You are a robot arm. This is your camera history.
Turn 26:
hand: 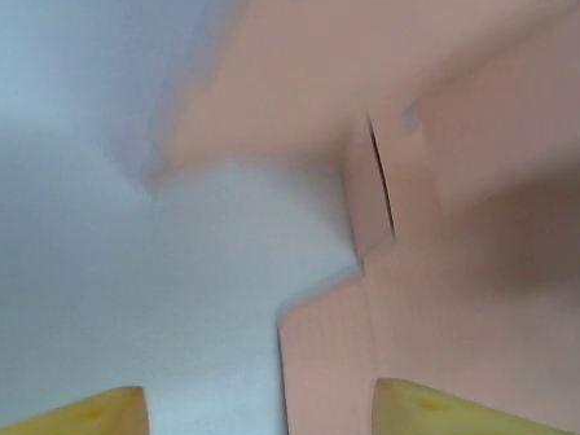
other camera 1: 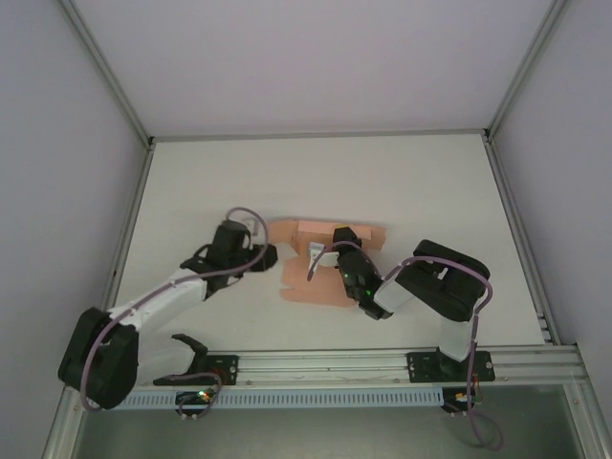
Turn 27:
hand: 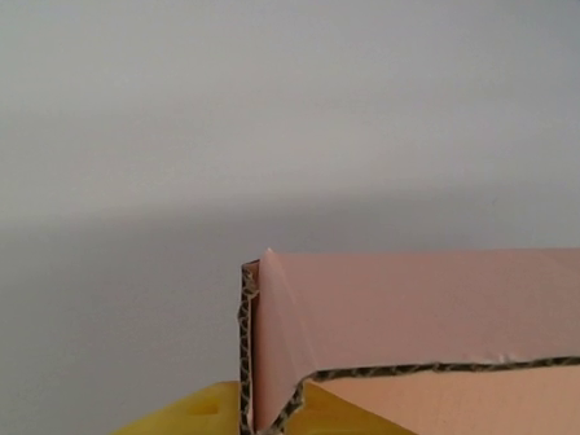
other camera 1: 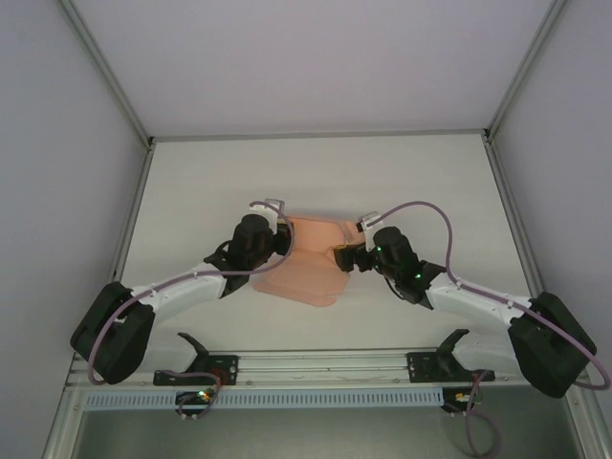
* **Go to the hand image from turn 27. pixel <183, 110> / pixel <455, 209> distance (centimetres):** 18.9
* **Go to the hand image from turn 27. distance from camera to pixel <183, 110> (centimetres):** 31.0
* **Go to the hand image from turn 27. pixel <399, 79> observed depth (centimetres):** 41.4
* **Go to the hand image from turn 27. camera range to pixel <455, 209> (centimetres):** 34.8
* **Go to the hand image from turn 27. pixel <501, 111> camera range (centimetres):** 43.9
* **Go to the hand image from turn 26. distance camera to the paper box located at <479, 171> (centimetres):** 15.8
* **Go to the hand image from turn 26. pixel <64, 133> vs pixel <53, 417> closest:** pixel <53, 417>
